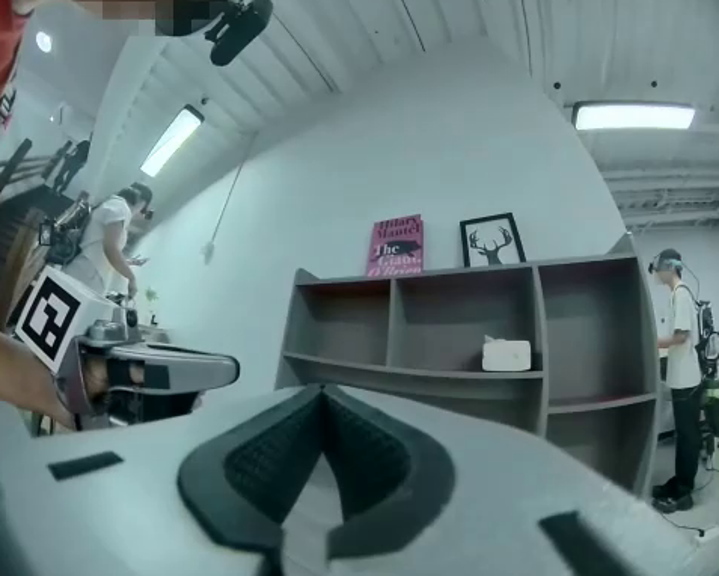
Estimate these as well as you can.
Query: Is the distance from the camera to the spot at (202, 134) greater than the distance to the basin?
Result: not in the image
